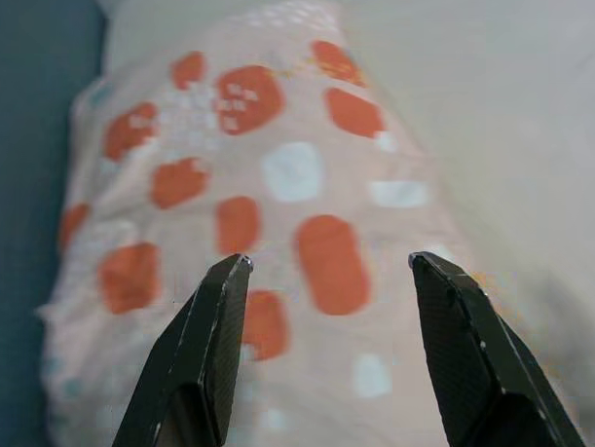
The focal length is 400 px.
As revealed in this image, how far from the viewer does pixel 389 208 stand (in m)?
0.29

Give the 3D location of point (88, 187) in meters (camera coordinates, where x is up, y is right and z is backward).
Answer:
(0.033, -0.192, -0.360)

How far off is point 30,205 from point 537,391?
44.3 cm

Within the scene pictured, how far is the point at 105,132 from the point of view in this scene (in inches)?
15.30

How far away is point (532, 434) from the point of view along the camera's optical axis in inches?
2.50

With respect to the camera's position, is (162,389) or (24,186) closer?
(162,389)

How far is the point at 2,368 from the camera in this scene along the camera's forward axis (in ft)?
0.98

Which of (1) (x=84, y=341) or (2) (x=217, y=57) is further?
(2) (x=217, y=57)

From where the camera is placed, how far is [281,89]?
35.8 cm

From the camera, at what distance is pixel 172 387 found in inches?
2.64

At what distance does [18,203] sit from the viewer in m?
0.37

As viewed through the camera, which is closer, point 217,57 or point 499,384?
point 499,384

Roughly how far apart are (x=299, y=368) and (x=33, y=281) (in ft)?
0.89

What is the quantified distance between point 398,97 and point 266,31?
0.18 metres

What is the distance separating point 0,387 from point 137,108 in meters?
0.26

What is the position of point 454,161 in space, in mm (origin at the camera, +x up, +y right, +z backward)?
(68, 169, -423)

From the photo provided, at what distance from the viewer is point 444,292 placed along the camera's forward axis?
0.09 m
